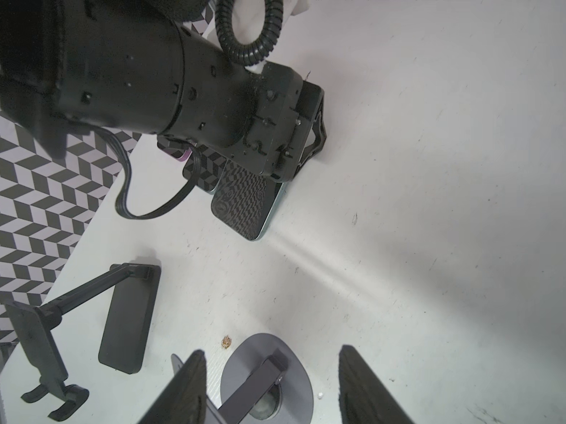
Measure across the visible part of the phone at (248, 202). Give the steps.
Real size ≈ 7.0 cm
Edge pixels: (217, 188), (273, 213)
Size in the image = √((273 - 217)² + (213 - 188)²) = 61 px
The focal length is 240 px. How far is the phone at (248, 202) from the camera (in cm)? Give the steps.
Depth = focal length · real size / size in the image = 240 · 7.0 / 61 = 27.5 cm
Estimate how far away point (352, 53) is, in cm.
26.2
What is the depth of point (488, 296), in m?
0.16
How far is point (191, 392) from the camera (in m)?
0.07
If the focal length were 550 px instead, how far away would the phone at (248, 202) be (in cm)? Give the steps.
Depth = focal length · real size / size in the image = 550 · 7.0 / 61 = 63.1 cm
